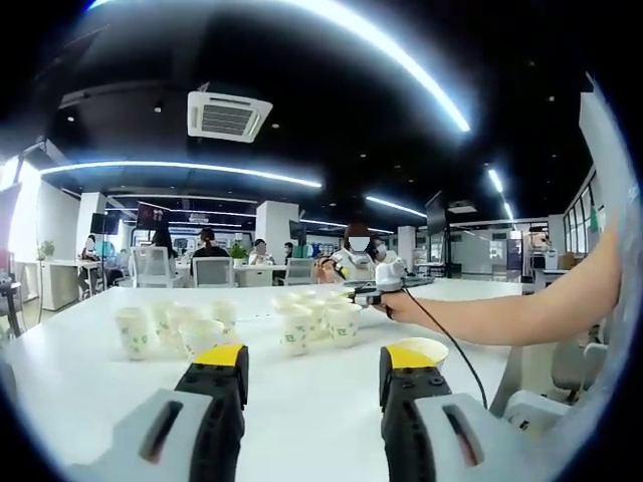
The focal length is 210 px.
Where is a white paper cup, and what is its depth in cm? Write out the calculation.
Location: (343, 316)
Endpoints: (325, 322), (357, 327)
Apparent size = sqrt((357 - 325)**2 + (327 - 322)**2) = 32 px
True size ~ 6.4 cm
Distance from the camera = focal length * true size / apparent size = 210 * 6.4 / 32 = 42.0 cm
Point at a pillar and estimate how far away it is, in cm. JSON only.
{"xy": [275, 215], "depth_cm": 593.3}
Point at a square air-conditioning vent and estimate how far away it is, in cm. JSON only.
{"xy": [217, 115], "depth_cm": 184.6}
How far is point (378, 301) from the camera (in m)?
0.515
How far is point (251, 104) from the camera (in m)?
1.759
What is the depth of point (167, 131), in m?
2.154
